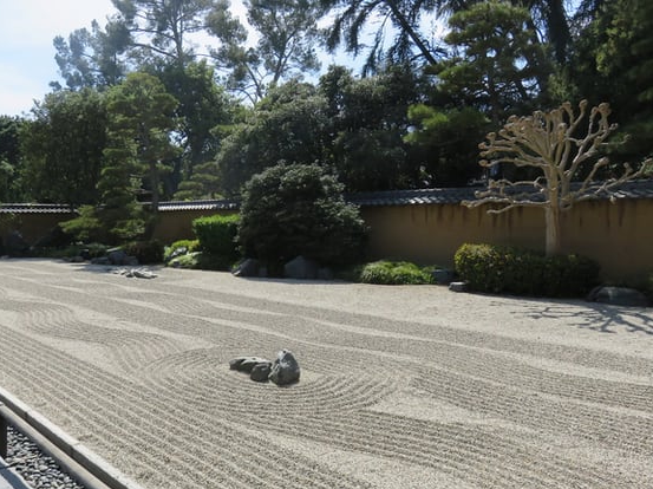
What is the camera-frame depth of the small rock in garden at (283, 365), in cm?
516.0
